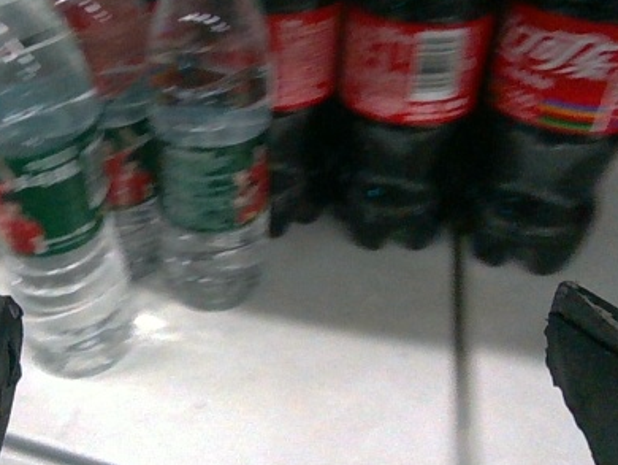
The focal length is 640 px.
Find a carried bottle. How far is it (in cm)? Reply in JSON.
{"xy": [29, 107], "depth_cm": 25.4}
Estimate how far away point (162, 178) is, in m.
0.335
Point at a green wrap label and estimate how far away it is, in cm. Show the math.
Pixel: (213, 186)
Endpoints: (162, 190), (268, 180)
Apparent size = √((268 - 162)² + (190 - 180)²) = 106 px
Actual size ≈ 5.7 cm
Distance from the camera = focal length · actual size / apparent size = 640 · 5.7 / 106 = 34.4 cm
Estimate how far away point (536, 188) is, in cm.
35.2
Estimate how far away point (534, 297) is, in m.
0.368
